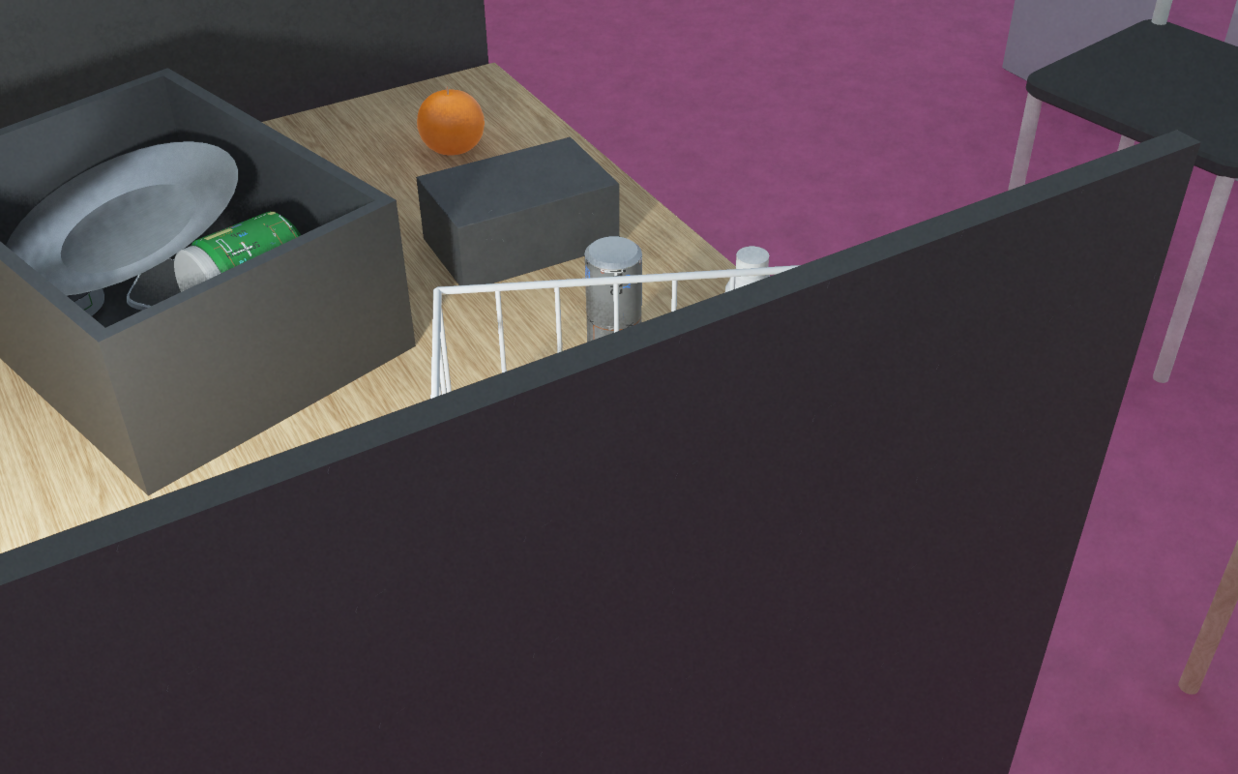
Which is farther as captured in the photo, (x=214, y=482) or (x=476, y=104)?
(x=476, y=104)

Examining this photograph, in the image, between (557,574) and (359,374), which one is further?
(359,374)

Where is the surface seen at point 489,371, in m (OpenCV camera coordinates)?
(-0.127, -0.016, 1.288)

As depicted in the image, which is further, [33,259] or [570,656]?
[33,259]

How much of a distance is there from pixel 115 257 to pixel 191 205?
91 mm

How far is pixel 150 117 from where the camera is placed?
1.427 m

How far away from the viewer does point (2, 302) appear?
3.945 ft

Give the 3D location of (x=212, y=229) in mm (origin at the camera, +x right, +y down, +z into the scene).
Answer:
(-461, -178, 1487)

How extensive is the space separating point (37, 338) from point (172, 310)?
0.176 meters

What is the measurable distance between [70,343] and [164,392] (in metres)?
0.087

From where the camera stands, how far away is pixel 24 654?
0.597 meters

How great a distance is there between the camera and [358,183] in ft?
4.058

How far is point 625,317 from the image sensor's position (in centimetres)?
123.0

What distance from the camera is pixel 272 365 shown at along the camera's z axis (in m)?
1.192

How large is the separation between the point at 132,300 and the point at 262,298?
181 mm

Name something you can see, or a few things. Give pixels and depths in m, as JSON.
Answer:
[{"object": "plate", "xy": [126, 215], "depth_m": 1.327}]

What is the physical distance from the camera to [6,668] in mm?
596

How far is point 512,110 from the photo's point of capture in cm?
171.0
